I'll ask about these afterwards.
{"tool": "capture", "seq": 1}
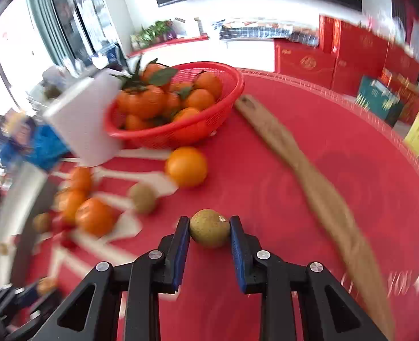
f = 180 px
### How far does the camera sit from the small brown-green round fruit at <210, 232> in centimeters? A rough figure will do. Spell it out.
ten centimetres

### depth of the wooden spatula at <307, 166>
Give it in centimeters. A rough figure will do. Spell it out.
fourteen centimetres

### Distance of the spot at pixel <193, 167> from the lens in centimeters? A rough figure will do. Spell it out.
fourteen centimetres

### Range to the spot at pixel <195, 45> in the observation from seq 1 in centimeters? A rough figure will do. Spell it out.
one hundred twenty-two centimetres

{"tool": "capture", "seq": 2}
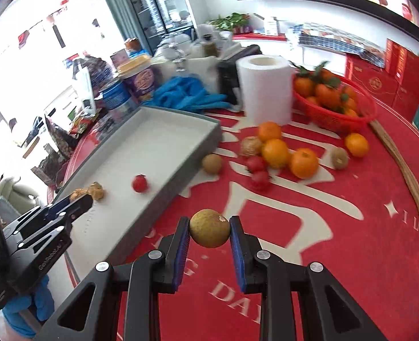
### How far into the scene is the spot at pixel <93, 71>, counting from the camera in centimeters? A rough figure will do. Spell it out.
thirty-seven centimetres

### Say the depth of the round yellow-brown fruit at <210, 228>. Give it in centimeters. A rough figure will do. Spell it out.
ten centimetres

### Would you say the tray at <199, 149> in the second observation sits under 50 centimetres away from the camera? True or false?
true

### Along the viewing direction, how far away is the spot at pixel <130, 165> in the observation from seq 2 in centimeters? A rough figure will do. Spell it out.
twenty-eight centimetres

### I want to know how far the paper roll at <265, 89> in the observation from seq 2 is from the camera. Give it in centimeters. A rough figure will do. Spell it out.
twenty-one centimetres

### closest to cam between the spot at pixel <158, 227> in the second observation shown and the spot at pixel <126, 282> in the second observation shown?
the spot at pixel <126, 282> in the second observation shown

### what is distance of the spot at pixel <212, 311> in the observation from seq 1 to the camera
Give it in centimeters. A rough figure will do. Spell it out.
nine centimetres

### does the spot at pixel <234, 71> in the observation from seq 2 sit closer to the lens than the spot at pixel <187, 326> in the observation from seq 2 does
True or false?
false

